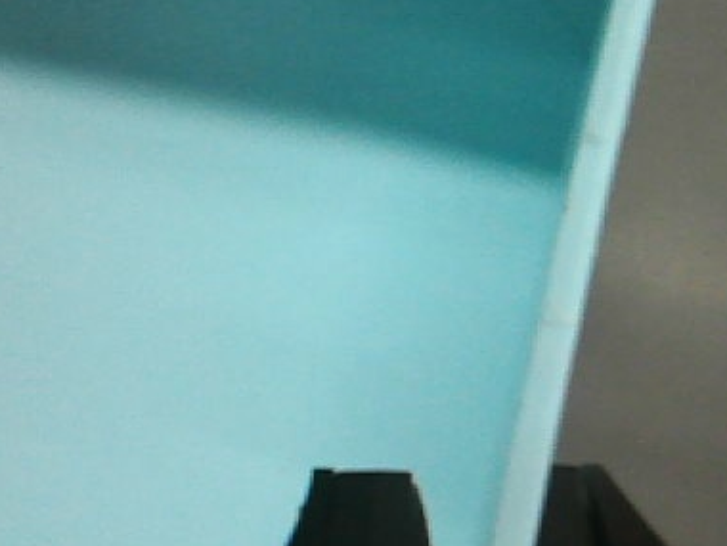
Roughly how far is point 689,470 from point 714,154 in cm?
58.6

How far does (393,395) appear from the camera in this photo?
0.210 m

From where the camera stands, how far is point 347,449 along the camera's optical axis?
0.211 metres

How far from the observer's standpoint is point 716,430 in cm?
135.3

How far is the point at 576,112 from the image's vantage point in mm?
210

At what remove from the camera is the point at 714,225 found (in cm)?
154.2

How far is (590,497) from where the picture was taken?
0.337 ft

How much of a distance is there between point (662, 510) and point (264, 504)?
1230 millimetres

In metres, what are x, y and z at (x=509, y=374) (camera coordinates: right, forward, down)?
(0.033, 0.213, 0.023)

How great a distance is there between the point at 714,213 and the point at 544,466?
1.563 metres

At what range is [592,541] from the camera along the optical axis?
9.6 centimetres

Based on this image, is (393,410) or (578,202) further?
(393,410)

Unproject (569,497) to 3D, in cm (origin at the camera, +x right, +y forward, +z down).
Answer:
(2.3, 10.4, 2.5)

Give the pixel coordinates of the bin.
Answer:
(184,286)

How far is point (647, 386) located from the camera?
55.35 inches

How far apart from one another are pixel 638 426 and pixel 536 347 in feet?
4.362
